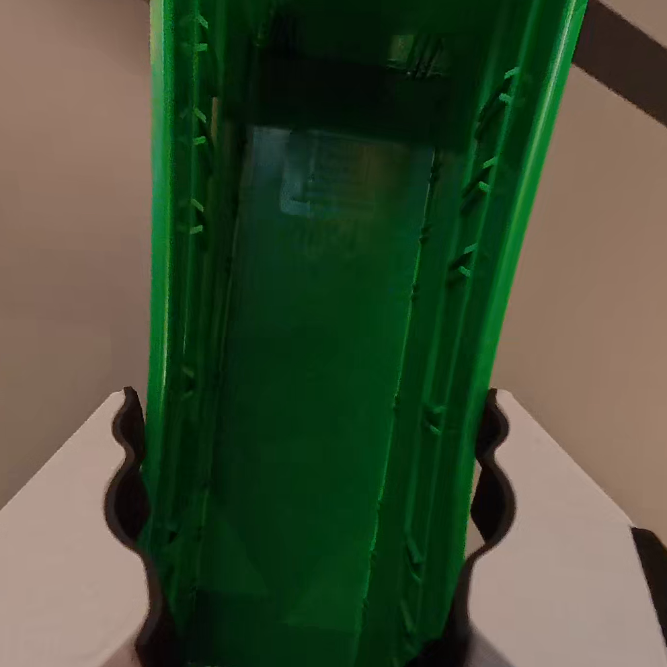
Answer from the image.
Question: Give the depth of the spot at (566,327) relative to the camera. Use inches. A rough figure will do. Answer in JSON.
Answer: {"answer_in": 18}

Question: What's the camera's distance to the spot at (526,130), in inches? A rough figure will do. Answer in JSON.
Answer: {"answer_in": 6}

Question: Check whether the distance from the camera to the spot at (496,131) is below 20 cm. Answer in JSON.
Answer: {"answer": true}

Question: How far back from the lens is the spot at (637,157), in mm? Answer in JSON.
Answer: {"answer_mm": 465}

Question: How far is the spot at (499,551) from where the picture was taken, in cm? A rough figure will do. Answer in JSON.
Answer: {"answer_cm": 8}

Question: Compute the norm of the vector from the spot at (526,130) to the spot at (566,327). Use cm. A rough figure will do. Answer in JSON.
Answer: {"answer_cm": 33}

